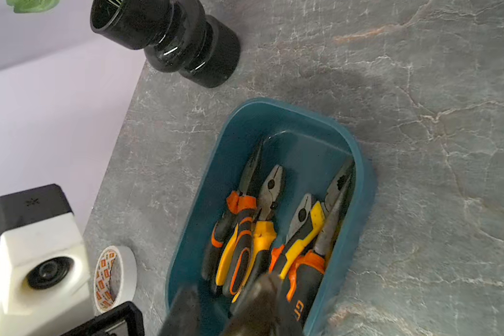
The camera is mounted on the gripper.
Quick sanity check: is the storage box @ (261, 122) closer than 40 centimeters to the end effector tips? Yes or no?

yes

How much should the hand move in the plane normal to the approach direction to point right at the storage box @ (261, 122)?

right: 3.6 centimeters / down: 7.0 centimeters

